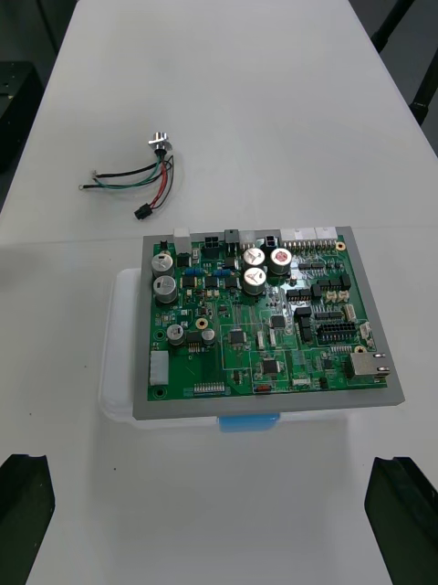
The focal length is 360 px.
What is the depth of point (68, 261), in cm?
48.9
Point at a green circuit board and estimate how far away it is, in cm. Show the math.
Position in the image: (292, 334)
Opposite edges: (151, 322), (365, 312)
Span in the image = √((365 - 151)² + (322 - 312)²) = 214 px
True span ≈ 16.8 cm
Depth = focal length × true span / span in the image = 360 × 16.8 / 214 = 28.3 cm
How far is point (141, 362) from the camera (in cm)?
26.5
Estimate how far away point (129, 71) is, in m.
0.76
